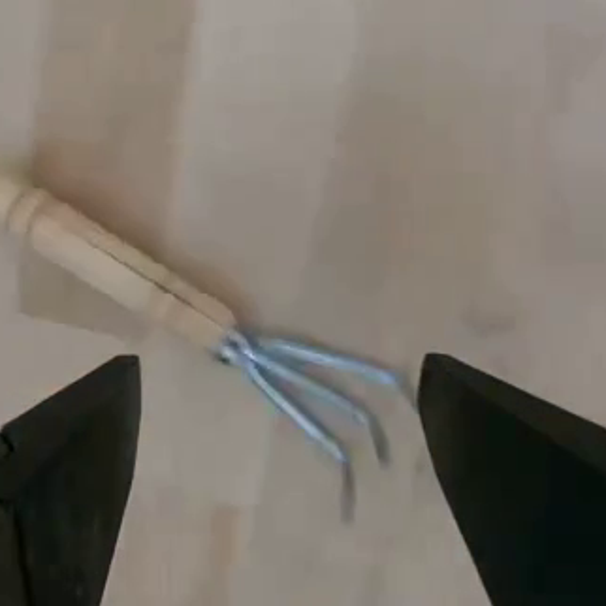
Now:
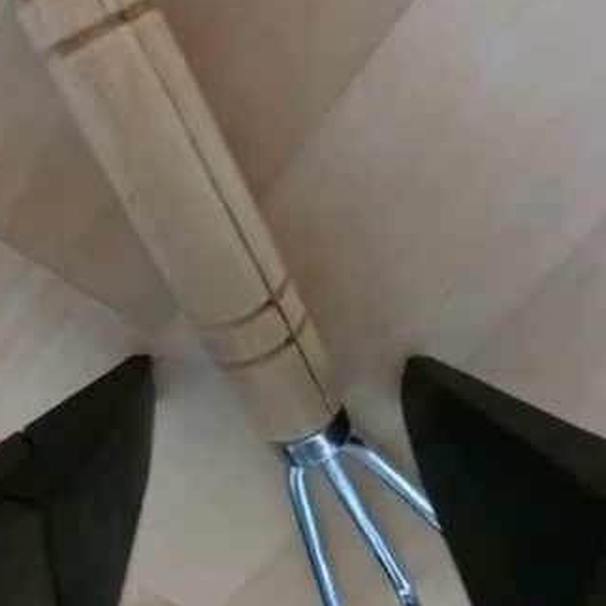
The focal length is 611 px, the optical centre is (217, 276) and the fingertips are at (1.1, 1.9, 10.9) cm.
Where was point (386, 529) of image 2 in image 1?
[327, 387]
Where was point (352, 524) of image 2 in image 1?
[306, 392]
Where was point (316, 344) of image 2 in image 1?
[209, 307]
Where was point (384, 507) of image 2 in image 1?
[318, 373]
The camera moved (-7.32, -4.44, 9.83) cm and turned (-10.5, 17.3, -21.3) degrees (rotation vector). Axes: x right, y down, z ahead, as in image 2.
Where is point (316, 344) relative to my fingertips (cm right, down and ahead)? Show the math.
Match in image 1: (209, 307)
Lens distortion: small
Corrected for the turn = (209, 307) rotated by (10.5, -17.3, 21.3) degrees = (31, 154)
Parallax in x = 31 - 316 = -285 px
Pixels from centre = 31 - 217 = -186 px
Depth = (focal length * move right - pixels from centre * move ahead) / parallax = (611 * (-7.32) - (-186) * 9.83) / (-285) = (-4472.52 - (-1828.38)) / (-285) = -2644.14 / (-285) = 9.3 cm
Right of the camera = (x - centre x) * depth / focal length = (316 - 217) * 9.3 / 611 = 1.5 cm
Down from the camera = (y - centre y) * depth / focal length = (344 - 276) * 9.3 / 611 = 1.0 cm
Offset = (right, down, depth) - fingertips = (1.5, 1.0, 9.3) - (1.1, 1.9, 10.9) = (0.4, -0.9, -1.6) cm
Would closing now pinch that exact spot? maybe
